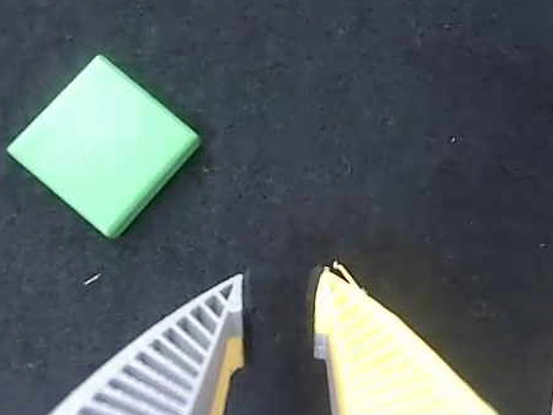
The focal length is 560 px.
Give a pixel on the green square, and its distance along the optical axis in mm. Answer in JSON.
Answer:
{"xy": [103, 144], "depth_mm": 140}

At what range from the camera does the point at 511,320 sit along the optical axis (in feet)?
0.479

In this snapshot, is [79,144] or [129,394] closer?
[129,394]

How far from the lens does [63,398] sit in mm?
140

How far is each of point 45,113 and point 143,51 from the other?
0.031m

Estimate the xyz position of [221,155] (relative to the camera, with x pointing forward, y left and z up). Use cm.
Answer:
(14.9, 1.5, 1.4)

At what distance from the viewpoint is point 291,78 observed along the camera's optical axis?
153 mm

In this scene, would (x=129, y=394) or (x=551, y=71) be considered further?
(x=551, y=71)

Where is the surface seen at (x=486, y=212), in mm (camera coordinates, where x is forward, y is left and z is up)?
(150, -56, -1)

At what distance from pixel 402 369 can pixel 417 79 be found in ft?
0.283

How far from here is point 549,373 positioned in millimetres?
145

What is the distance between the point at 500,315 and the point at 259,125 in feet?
0.262

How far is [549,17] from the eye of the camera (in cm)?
15.8

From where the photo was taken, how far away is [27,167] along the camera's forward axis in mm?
139

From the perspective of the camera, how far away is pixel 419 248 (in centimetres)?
14.8

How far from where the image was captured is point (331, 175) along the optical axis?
14.9 centimetres
